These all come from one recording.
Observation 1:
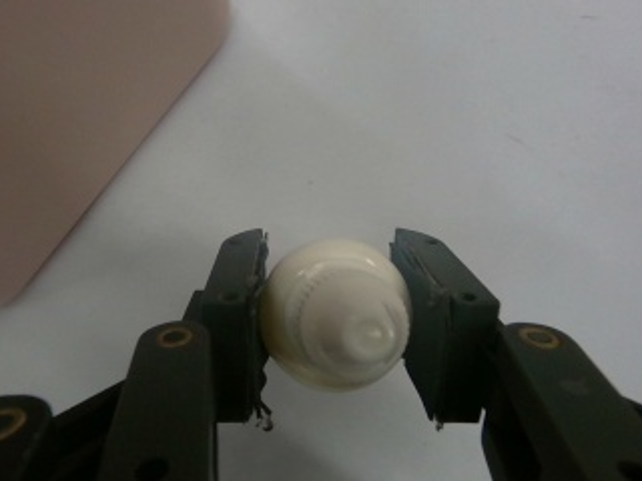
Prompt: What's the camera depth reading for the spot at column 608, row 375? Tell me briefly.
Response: 15.6 centimetres.

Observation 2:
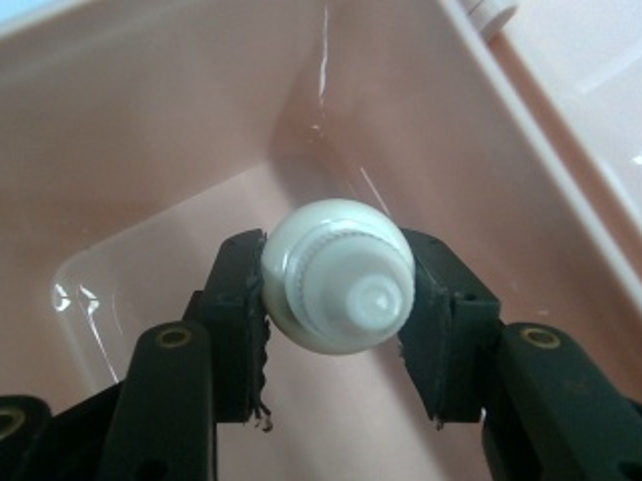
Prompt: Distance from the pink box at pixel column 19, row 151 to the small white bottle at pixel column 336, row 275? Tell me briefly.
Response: Roughly 9.7 centimetres.

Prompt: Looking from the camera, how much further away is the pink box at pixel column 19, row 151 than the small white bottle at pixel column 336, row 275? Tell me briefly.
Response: The pink box at pixel column 19, row 151 sits 3.5 centimetres further back.

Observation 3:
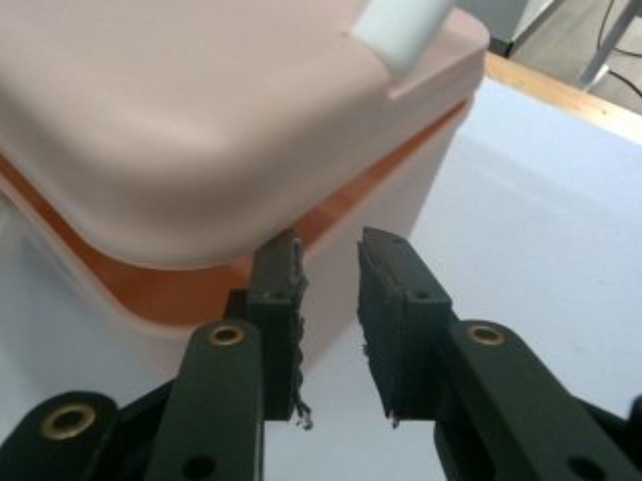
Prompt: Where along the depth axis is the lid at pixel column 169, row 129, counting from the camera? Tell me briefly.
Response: Somewhere near 8.1 centimetres.

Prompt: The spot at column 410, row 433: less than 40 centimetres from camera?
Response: yes

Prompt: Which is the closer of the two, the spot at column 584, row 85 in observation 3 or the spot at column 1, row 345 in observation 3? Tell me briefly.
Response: I'd say the spot at column 1, row 345 in observation 3.

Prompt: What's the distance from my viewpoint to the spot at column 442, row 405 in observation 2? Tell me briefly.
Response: The camera is 7.9 centimetres from the spot at column 442, row 405 in observation 2.

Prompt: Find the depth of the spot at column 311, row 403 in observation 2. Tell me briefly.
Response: 19.3 centimetres, roughly.

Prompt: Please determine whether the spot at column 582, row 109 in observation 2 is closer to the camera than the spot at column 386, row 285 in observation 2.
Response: no

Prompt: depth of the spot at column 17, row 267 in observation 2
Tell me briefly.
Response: It's roughly 16.6 centimetres from the lens.

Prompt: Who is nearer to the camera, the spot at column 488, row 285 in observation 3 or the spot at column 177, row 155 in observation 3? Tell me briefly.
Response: Looks like the spot at column 177, row 155 in observation 3.

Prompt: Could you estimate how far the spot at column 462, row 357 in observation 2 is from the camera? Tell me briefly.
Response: I'd say 7.7 centimetres.

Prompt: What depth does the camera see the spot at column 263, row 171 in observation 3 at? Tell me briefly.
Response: 8.5 centimetres or so.

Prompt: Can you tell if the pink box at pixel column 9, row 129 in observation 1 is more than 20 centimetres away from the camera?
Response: no

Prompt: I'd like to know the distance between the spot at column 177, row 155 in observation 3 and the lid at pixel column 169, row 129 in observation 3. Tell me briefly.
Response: Looks like 0.7 centimetres.

